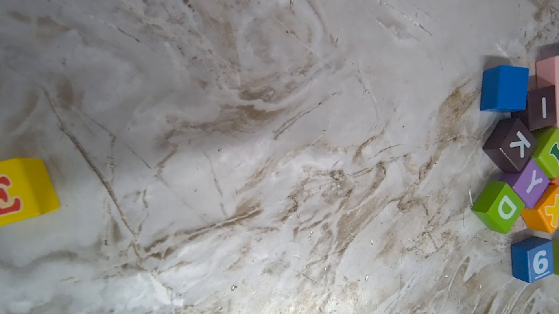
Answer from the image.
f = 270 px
Edge to edge, the plain blue block at (505, 80) spans 3.4cm.
In camera coordinates, the plain blue block at (505, 80) has a depth of 20.9cm.
